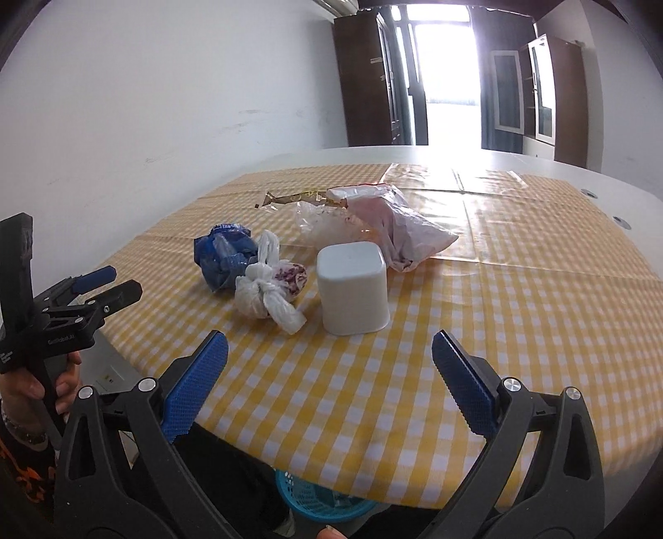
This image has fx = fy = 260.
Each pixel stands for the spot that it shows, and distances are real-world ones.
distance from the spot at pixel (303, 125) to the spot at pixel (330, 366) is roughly 173.2 cm
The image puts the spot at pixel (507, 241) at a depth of 29.5 cm.
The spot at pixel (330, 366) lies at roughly 18.7 cm from the camera.
